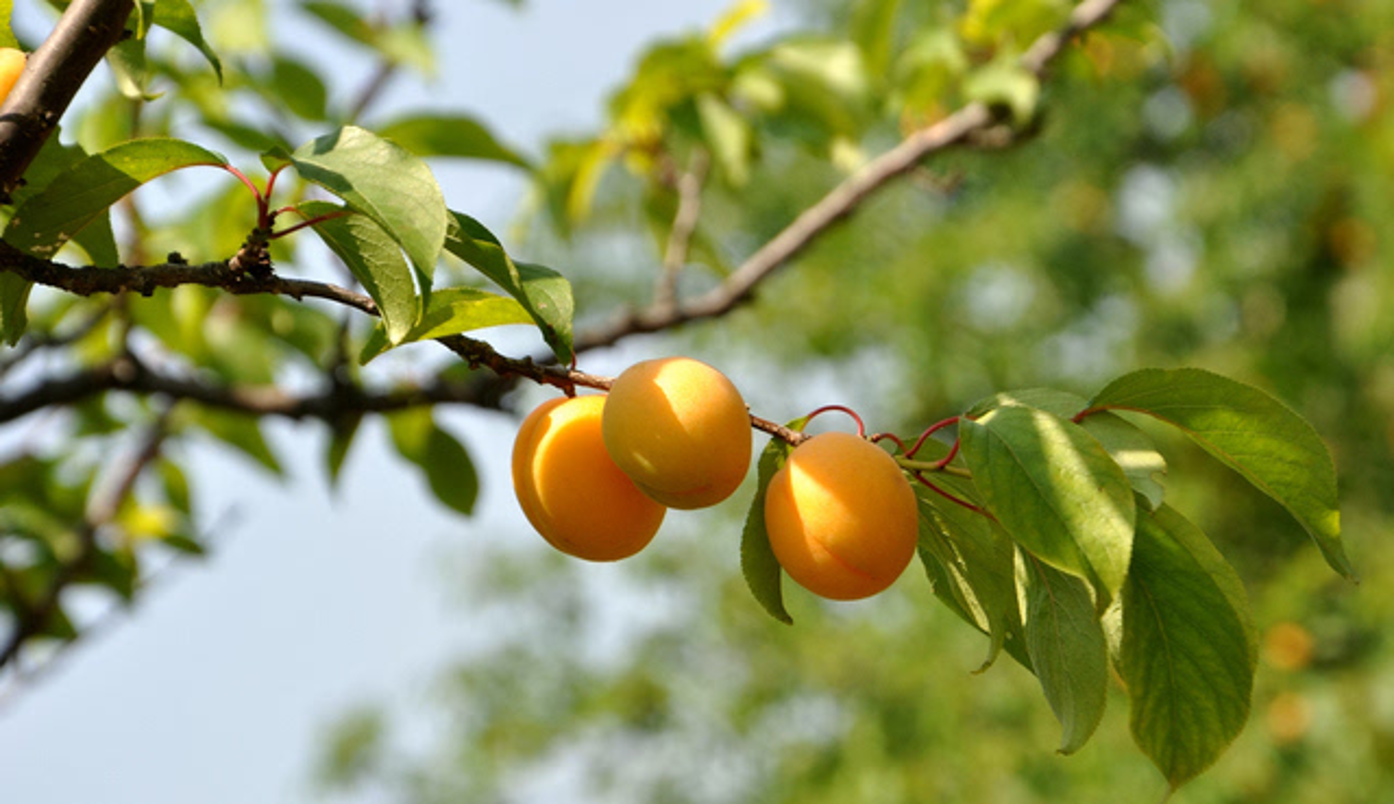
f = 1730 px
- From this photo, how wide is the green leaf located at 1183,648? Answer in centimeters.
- Roughly 2.8 cm
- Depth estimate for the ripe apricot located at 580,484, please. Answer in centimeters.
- Roughly 36.9 cm
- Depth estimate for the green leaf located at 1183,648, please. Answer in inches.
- Roughly 14.0 in
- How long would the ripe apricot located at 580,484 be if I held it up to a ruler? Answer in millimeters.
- Roughly 37 mm
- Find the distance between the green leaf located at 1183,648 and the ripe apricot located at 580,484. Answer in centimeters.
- Roughly 13.0 cm
